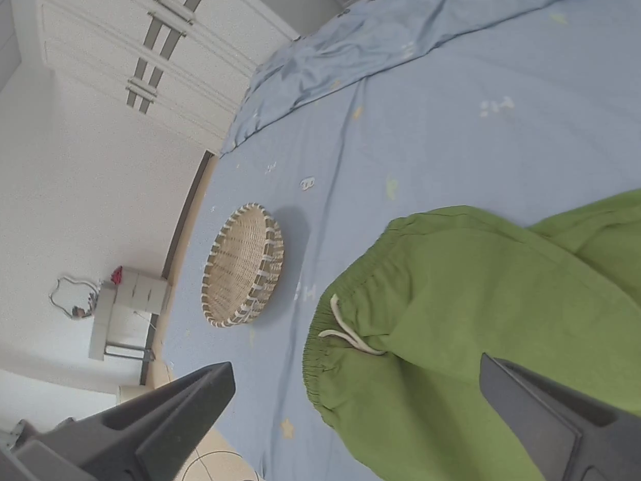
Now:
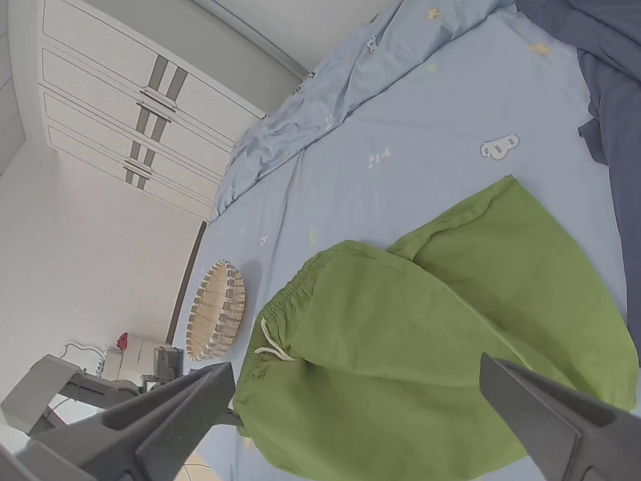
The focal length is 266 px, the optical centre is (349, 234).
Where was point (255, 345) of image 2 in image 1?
[320, 326]
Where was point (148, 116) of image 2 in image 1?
[159, 29]
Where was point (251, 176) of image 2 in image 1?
[285, 103]
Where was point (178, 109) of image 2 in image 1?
[196, 21]
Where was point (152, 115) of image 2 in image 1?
[165, 28]
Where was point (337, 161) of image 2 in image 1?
[425, 99]
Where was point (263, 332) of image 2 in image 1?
[332, 311]
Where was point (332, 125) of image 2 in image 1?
[411, 54]
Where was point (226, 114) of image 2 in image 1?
[253, 31]
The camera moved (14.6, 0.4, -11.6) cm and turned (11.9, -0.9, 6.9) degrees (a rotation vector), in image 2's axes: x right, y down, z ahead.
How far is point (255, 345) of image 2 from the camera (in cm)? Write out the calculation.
In image 1: (320, 326)
Lens distortion: too large to triangulate
Depth by eye ≈ 42.8 cm
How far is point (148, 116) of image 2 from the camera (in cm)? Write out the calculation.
In image 1: (159, 29)
Lens distortion: too large to triangulate
Depth by eye ≈ 131.0 cm
